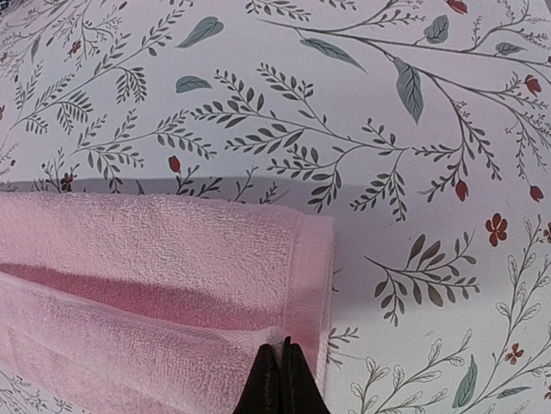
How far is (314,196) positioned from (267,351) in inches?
3.12

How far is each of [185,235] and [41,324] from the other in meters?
0.136

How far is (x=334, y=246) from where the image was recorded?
136 mm

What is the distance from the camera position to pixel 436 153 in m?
0.136

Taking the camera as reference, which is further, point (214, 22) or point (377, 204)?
point (214, 22)

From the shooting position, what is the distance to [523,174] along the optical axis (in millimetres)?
129

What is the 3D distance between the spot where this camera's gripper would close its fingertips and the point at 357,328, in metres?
0.057

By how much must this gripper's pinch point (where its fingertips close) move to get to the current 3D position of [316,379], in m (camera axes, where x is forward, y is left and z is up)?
(0.036, -0.019, -0.035)

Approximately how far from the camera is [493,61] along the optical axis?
13.6cm

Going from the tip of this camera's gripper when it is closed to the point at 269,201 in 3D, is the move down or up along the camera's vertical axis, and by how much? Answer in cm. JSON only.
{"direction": "up", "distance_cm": 5.4}

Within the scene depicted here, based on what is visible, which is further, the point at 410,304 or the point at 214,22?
the point at 214,22

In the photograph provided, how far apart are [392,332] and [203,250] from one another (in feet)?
0.340

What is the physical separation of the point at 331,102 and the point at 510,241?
12.7 cm

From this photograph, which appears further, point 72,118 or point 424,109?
point 72,118

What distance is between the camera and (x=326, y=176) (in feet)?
0.466

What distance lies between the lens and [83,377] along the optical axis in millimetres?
144

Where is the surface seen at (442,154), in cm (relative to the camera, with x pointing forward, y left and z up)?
(13.6, -8.7, 2.6)

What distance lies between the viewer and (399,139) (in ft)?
0.458

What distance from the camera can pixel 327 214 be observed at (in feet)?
0.460

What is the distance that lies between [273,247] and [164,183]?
0.070m

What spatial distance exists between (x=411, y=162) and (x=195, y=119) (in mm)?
117

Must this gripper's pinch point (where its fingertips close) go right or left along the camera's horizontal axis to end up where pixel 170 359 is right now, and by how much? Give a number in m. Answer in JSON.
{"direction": "left", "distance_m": 0.055}

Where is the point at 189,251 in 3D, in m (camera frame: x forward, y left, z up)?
(0.142, 0.044, -0.023)

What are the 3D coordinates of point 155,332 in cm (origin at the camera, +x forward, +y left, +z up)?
(13.4, 6.3, -6.6)

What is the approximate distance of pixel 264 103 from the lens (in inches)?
5.88
